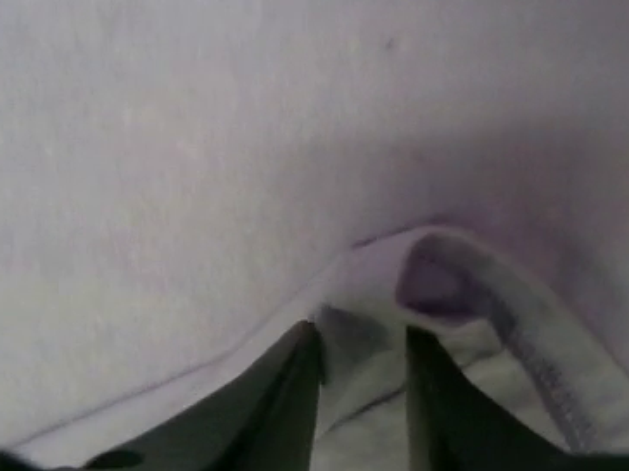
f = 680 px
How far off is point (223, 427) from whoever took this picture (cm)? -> 8.8 centimetres
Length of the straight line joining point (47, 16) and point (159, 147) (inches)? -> 1.3 inches
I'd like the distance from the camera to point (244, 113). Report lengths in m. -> 0.143 metres
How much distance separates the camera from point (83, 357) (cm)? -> 18.2 centimetres
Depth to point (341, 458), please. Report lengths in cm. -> 16.7 centimetres
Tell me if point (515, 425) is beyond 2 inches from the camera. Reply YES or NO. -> YES
